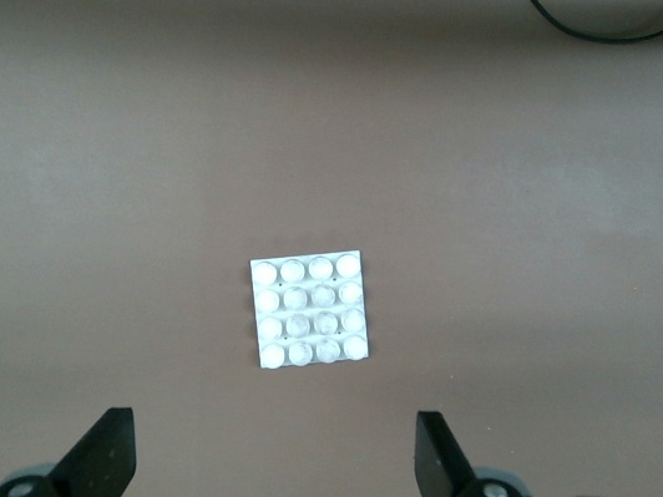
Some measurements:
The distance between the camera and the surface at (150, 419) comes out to 56.3 cm.
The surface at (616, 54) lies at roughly 59.2 cm from the camera.
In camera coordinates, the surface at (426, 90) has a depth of 57.5 cm.
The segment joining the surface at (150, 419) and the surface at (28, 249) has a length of 24.5 cm.
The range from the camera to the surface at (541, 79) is 58.6 cm.
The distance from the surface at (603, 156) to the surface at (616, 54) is 12.5 cm.
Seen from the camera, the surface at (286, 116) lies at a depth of 56.4 cm.
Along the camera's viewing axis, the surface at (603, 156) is 59.4 cm out.
